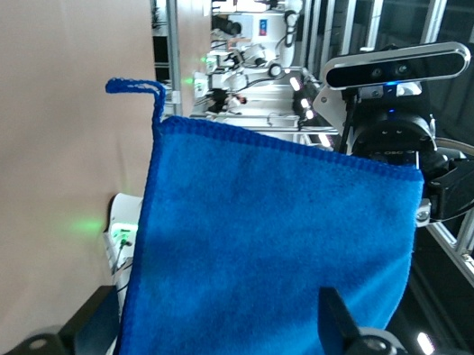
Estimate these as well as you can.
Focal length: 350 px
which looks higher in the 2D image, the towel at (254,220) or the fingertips The towel at (254,220).
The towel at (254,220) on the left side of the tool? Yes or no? No.
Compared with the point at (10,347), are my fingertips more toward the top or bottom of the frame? Top.
